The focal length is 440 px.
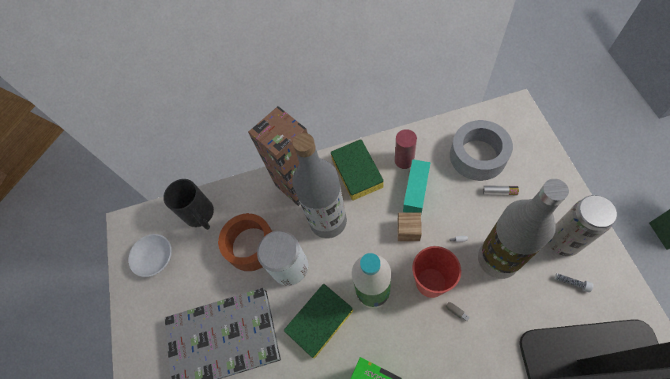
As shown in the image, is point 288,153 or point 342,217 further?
point 342,217

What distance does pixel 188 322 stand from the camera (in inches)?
31.18

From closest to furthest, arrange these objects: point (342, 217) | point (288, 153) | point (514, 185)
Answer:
point (288, 153)
point (342, 217)
point (514, 185)

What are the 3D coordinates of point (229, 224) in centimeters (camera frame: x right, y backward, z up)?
(-20.5, -84.6, -6.8)

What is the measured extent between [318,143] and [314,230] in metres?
0.41

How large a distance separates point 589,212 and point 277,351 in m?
0.57

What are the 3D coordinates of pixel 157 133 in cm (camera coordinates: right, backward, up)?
(-40.1, -98.5, 12.6)

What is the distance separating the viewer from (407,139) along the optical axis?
84.2 centimetres

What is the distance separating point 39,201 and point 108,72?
5.370 feet

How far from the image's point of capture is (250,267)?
32.61 inches

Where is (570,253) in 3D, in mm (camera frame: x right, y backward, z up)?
(420, -779, -114)

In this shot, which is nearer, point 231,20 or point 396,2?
point 231,20

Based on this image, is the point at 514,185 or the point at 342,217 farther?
the point at 514,185

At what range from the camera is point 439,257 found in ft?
2.51

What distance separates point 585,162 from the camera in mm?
1881

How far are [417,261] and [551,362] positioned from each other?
0.890ft

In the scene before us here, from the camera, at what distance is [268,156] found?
763 millimetres

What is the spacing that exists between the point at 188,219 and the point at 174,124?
0.793 ft

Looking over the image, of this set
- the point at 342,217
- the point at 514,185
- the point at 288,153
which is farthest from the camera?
the point at 514,185

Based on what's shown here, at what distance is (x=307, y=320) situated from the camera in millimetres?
776

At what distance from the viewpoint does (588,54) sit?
83.55 inches

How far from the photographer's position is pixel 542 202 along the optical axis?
559 mm

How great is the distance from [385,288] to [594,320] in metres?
0.38
